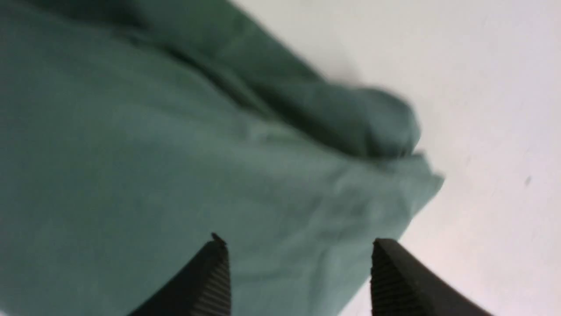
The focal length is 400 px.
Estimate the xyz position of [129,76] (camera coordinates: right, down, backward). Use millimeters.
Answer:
(-107, -60, -268)

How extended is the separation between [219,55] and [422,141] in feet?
0.532

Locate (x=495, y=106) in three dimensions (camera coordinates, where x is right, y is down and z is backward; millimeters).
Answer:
(159, -45, -308)

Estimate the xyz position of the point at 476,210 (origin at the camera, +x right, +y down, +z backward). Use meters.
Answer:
(0.135, 0.033, -0.287)

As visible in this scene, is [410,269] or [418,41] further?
[418,41]

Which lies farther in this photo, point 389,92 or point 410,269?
point 389,92

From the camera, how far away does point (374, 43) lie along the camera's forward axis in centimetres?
31.1

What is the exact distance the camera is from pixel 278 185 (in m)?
0.270

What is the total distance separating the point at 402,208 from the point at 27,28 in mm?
289

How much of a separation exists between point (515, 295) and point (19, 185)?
1.101ft

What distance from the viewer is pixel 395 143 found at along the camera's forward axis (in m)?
0.292

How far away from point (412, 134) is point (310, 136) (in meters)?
0.077

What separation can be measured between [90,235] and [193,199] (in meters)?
0.066

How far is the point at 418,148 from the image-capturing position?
29.4 centimetres

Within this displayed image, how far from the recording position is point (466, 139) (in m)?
0.299

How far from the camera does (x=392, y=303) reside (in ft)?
0.322

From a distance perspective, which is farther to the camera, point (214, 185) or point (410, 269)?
point (214, 185)

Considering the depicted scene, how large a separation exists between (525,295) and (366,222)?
0.122m

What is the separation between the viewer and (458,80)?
0.309 m

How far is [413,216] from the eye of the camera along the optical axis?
0.282 m

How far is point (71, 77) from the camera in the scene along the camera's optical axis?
26.6 centimetres
